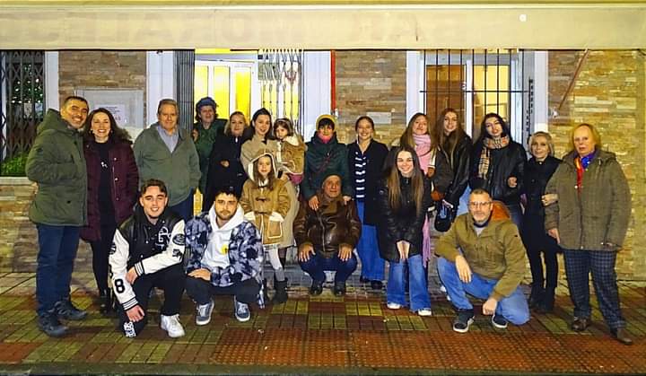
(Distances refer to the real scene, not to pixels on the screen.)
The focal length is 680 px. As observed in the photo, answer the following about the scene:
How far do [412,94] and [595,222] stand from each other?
359cm

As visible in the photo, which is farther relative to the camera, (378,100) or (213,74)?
(213,74)

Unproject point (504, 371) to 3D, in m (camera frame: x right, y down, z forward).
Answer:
(1.31, 1.33, 4.88)

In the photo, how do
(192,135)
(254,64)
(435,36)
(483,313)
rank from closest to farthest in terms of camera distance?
(435,36) → (483,313) → (192,135) → (254,64)

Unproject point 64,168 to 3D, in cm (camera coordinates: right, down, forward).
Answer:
(-222, -17, 582)

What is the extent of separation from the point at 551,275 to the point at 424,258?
123 centimetres

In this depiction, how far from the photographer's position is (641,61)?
7680 mm

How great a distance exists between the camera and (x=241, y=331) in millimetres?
5895

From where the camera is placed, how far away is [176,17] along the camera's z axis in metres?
5.31

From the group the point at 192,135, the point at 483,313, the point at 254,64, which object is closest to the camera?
the point at 483,313

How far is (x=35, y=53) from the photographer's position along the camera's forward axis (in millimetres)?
8891

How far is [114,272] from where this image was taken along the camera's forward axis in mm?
5652

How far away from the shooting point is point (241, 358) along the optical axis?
516cm

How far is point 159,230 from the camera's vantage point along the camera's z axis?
5824 millimetres

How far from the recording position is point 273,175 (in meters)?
6.89

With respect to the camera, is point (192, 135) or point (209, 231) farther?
point (192, 135)

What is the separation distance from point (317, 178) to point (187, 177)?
1.35 m

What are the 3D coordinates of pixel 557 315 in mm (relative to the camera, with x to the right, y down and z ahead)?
(2237, 1215, 6457)

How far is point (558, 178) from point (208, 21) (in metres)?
3.28

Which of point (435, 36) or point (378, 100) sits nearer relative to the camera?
point (435, 36)

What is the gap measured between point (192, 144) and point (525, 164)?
3.37 m

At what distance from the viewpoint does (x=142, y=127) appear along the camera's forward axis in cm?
883

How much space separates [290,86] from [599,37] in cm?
460
